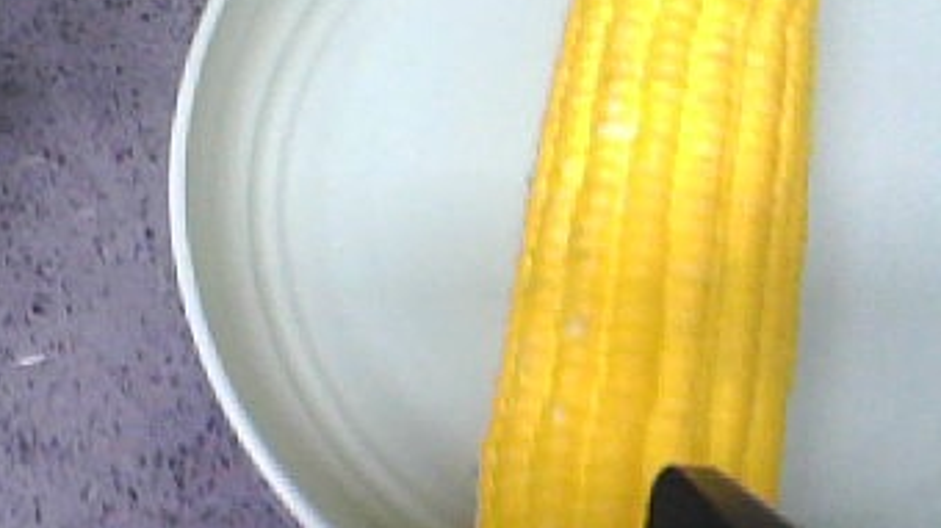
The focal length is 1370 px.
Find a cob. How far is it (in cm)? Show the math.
Pixel: (651, 313)
Opposite edges: (539, 158), (803, 206)
Apparent size = √((803 − 539)² + (206 − 158)²) = 268 px
Actual size ≈ 4.5 cm
Distance = focal length × actual size / apparent size = 1370 × 4.5 / 268 = 23.0 cm
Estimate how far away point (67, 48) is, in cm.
29.3
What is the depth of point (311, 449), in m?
0.249
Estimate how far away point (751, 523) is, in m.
0.103
